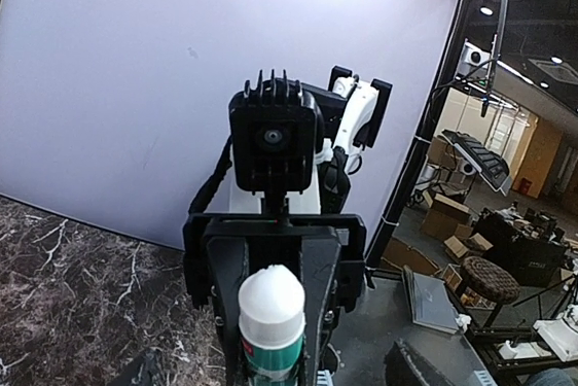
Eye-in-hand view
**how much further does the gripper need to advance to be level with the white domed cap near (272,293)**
2.0 centimeters ahead.

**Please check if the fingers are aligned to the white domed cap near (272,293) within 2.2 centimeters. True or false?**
True

